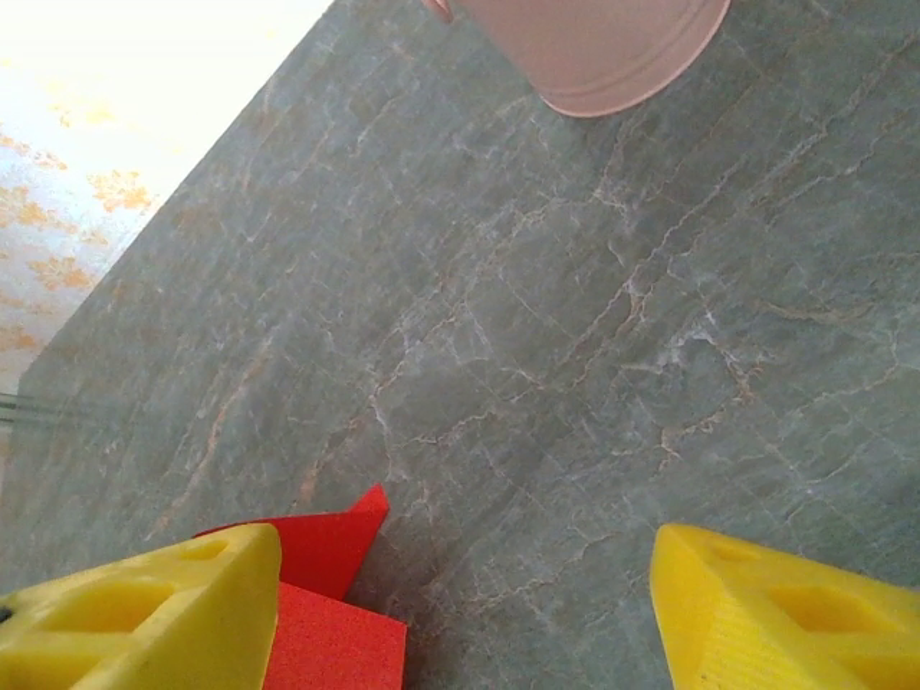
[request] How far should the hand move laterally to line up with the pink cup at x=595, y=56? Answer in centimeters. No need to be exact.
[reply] Right: 5 cm.
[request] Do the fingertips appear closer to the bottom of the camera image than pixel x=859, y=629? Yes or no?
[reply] No.
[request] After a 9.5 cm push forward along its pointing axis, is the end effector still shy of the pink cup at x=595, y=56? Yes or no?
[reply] Yes.
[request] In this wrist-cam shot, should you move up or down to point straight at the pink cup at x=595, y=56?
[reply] Up.
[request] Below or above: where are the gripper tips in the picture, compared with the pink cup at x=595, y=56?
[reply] Below.
